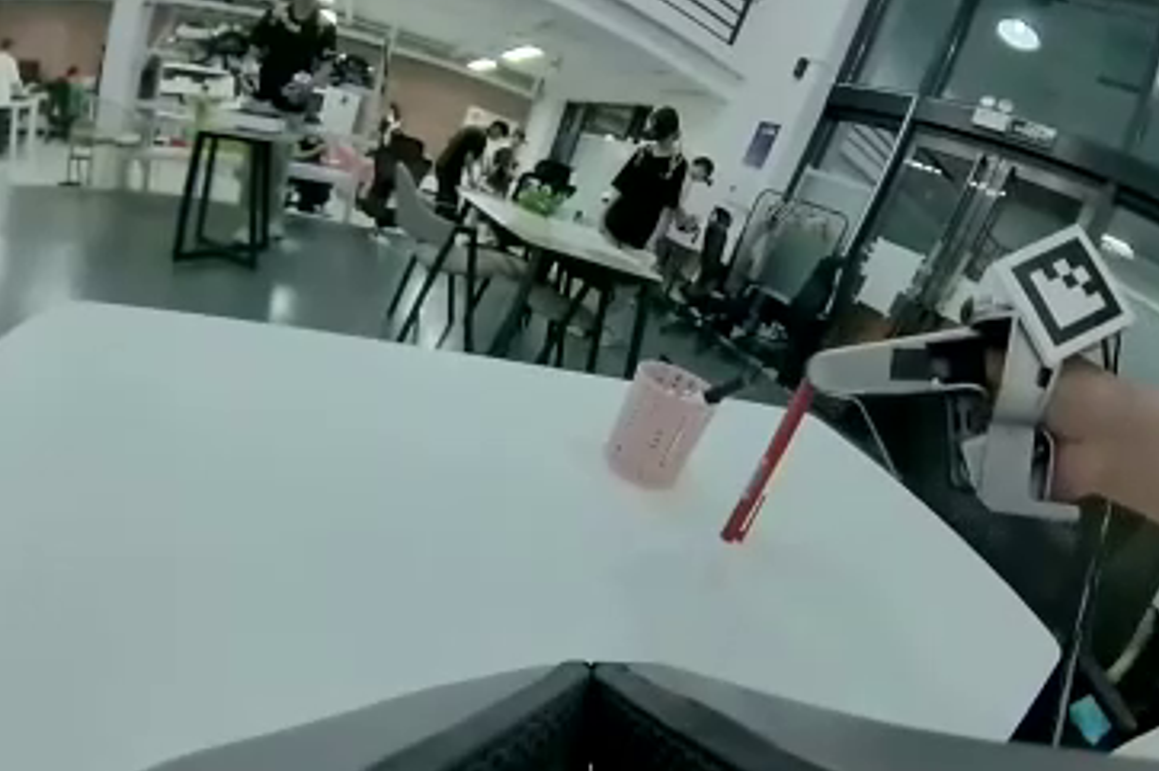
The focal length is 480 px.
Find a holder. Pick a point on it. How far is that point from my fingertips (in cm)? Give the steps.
Where the fingertips would meet: pixel (617, 646), depth ≈ 11.0 cm
Holder: pixel (657, 427), depth ≈ 44.8 cm
Ahead = object depth − fingertip depth = 44.8 − 11.0 = 33.8 cm
Right of the fingertips ≈ 6.1 cm
Down from the fingertips ≈ -5.1 cm
Straight-line distance = √(ahead² + right² + down²) = √(33.8² + 6.1² + (-5.1)²) = 34.7 cm
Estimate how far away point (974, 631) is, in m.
0.441
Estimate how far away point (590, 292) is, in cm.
234.9
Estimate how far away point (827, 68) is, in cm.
357.1
